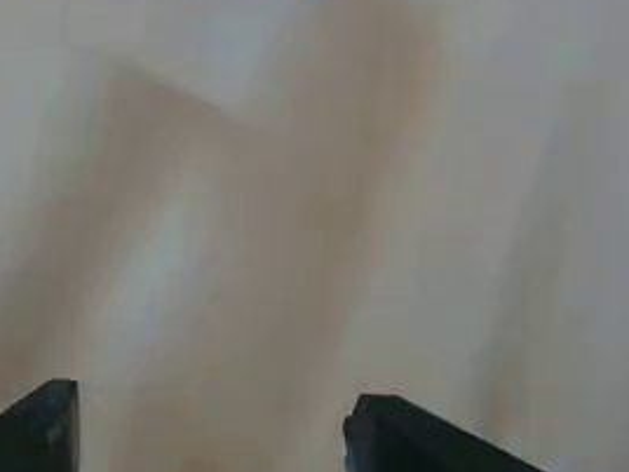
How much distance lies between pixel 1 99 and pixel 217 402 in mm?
102

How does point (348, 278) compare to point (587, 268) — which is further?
point (587, 268)

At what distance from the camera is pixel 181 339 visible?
0.683ft

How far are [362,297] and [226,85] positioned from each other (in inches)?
2.91

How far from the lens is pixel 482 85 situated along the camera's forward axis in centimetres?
26.2

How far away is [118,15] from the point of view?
0.214 metres

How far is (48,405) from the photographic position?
0.291 ft

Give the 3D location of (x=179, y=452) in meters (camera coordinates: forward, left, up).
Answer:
(0.203, 0.037, -0.059)

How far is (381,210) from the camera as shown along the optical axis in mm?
240

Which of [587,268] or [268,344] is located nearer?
[268,344]

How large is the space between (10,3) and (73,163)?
4.7 centimetres

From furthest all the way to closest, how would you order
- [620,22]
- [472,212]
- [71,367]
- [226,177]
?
1. [620,22]
2. [472,212]
3. [226,177]
4. [71,367]

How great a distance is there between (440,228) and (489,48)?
63 millimetres

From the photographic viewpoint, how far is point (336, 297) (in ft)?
0.754

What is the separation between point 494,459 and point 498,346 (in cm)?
16.8

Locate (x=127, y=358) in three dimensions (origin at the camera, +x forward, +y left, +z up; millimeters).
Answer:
(201, 51, -33)

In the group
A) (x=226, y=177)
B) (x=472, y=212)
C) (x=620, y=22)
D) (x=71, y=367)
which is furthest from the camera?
(x=620, y=22)

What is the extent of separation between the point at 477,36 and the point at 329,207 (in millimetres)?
78

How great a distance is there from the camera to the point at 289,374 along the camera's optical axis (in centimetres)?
22.0

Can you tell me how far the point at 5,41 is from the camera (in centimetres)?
19.9

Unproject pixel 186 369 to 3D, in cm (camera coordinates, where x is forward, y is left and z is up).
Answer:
(20.7, 3.6, -3.7)

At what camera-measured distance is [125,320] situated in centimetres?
20.2

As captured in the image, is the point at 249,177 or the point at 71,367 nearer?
the point at 71,367
